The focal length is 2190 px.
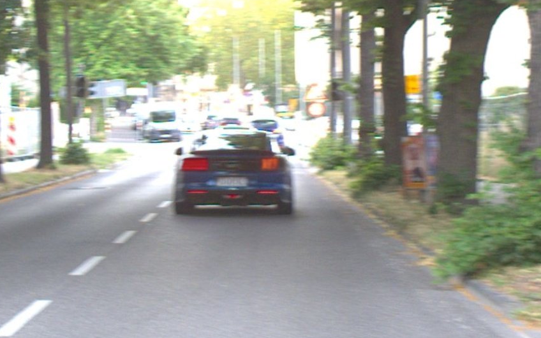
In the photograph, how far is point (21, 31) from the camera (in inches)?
2324

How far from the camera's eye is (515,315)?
16.1 metres

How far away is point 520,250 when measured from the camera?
1843 centimetres

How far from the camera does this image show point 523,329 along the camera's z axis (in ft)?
50.6

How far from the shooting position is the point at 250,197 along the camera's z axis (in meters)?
33.6

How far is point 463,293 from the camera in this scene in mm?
18820

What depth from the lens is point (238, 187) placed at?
1320 inches

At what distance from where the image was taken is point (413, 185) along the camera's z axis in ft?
134
